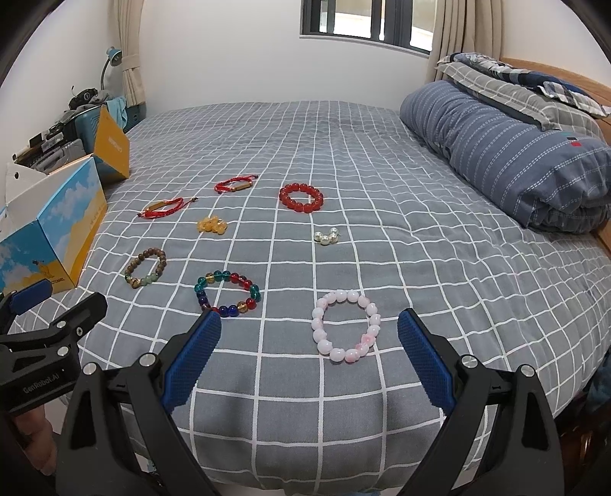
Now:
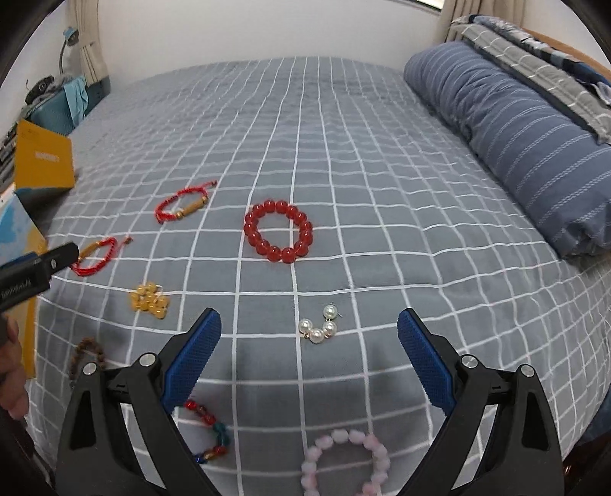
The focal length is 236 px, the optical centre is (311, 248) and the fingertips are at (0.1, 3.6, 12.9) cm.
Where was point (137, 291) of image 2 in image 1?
[203, 221]
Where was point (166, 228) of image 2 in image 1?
[224, 195]
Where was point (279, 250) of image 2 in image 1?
[302, 205]
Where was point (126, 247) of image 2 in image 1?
[193, 203]
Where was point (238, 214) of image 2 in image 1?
[275, 190]
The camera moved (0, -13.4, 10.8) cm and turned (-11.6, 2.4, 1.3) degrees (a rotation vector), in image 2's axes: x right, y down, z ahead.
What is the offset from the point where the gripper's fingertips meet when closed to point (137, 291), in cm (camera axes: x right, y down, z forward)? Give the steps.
Match in image 1: (203, 221)
Lens distortion: too large to triangulate
Estimated depth ≈ 17.4 cm
Right of the camera ≈ -16.3 cm
Down from the camera ≈ 4.1 cm
From the fingertips = (right, down, depth) − fingertips = (-16.3, 4.1, 17.4) − (0.1, 3.6, 12.9) = (-16.4, 0.5, 4.5) cm
Would the fingertips close on that exact spot? no
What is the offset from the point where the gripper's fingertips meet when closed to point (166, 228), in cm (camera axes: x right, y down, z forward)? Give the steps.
Match in image 1: (224, 195)
Lens distortion: noticeable, but triangulation still works here
Without the rotation = (224, 195) rotated by (11.6, -2.4, -1.3) degrees = (204, 143)
Parallax in y = 143 − 228 = -85 px
Pixels from centre = 143 − 248 = -105 px
Depth = (focal length × move down − pixels from centre × move ahead) ÷ parallax = (236 × (-13.4) − (-105) × 10.8) ÷ (-85) = (-3162.4 − (-1134)) ÷ (-85) = -2028.4 ÷ (-85) = 23.9 cm
Right of the camera ≈ -17.1 cm
Down from the camera ≈ -2.4 cm
From the fingertips = (right, down, depth) − fingertips = (-17.1, -2.4, 23.9) − (0.1, 3.6, 12.9) = (-17.2, -6.0, 11.0) cm
Would the fingertips close on that exact spot? no
